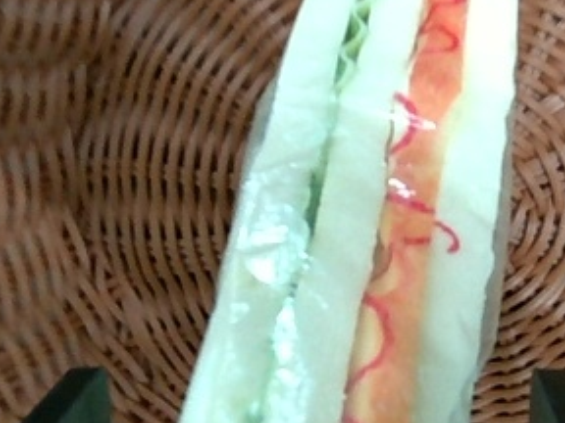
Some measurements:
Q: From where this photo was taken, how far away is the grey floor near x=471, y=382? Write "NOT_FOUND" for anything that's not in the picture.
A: NOT_FOUND
